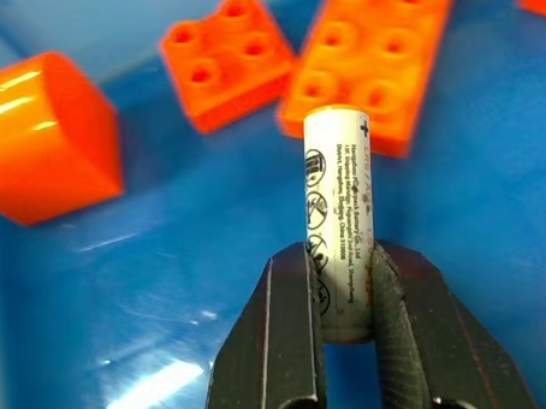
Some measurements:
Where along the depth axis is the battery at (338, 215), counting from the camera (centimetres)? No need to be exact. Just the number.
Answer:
9
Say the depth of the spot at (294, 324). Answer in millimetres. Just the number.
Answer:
69
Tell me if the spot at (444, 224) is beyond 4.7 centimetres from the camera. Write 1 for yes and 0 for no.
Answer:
1
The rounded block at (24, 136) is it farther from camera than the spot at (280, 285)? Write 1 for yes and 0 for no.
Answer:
1
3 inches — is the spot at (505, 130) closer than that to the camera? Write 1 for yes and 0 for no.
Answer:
0
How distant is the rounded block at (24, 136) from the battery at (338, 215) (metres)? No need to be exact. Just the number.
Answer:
0.07
